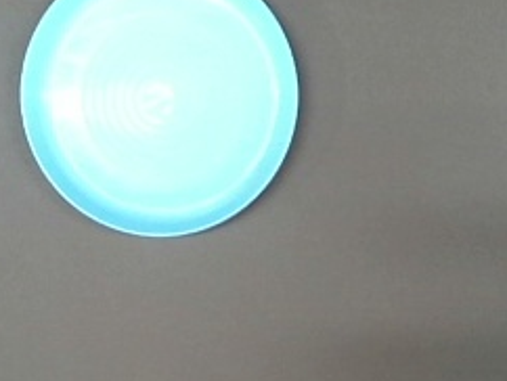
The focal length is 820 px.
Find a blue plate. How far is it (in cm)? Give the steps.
Location: (160, 70)
Edge pixels: (19, 95), (296, 95)
Size in the image = 296 - 19 = 277 px
Real size ≈ 18.6 cm
Depth = focal length × real size / size in the image = 820 × 18.6 / 277 = 55.1 cm
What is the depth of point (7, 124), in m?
0.564
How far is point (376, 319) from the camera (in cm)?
57.3
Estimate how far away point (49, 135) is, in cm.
55.4
